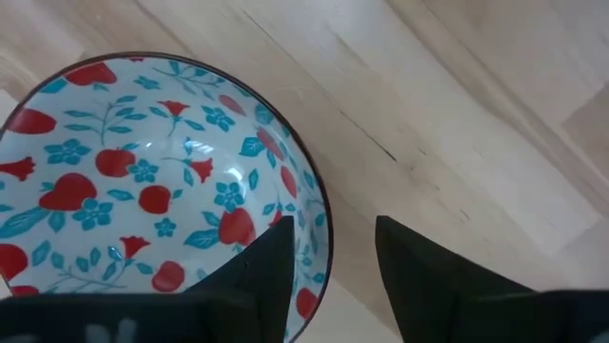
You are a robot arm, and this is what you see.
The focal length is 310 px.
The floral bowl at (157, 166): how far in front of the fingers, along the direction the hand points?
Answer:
4 centimeters
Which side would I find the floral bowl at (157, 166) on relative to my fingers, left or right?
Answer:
Left
